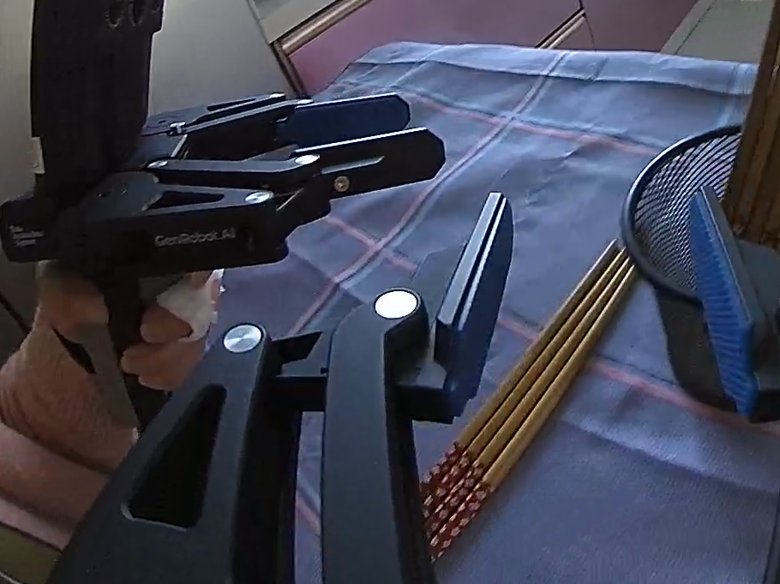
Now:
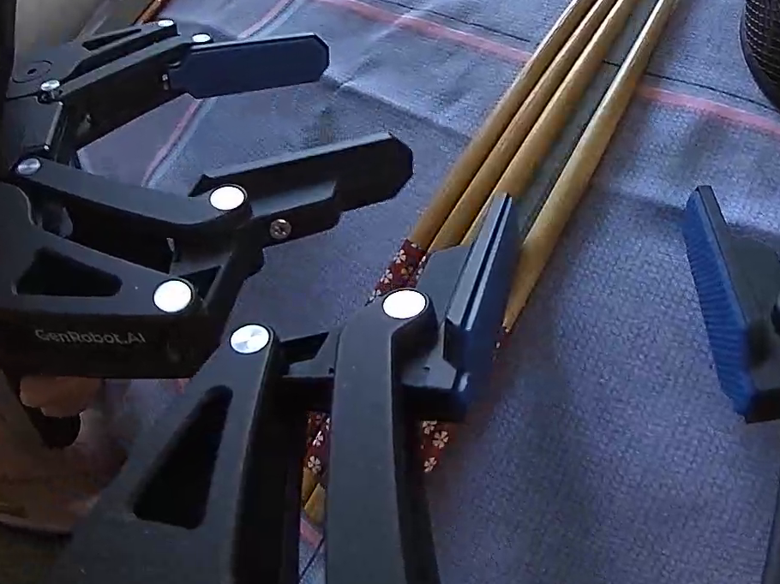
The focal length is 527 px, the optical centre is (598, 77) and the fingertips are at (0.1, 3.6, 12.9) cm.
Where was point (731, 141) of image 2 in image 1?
[644, 404]
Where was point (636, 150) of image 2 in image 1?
[586, 403]
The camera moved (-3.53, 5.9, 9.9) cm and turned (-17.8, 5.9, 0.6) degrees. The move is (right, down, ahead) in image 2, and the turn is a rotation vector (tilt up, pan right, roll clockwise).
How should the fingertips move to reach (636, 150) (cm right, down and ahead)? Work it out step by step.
Same point in image 1: (586, 403)
Lens distortion: large, but it has little effect on this depth
Corrected for the turn = (586, 403) rotated by (17.8, -5.9, -0.6) degrees = (538, 209)
Parallax in x = 538 - 636 = -98 px
Pixels from centre = 538 - 598 = -60 px
Depth = (focal length * move right - pixels from centre * move ahead) / parallax = (527 * (-3.53) - (-60) * 9.9) / (-98) = (-1860.31 - (-594)) / (-98) = -1266.31 / (-98) = 12.9 cm
Right of the camera = (x - centre x) * depth / focal length = (636 - 598) * 12.9 / 527 = 0.9 cm
Down from the camera = (y - centre y) * depth / focal length = (150 - 77) * 12.9 / 527 = 1.8 cm
From the fingertips = (right, down, depth) - fingertips = (0.9, 1.8, 12.9) - (0.1, 3.6, 12.9) = (0.8, -1.8, 0.0) cm
If I closed now, would that point be between the fingertips? maybe
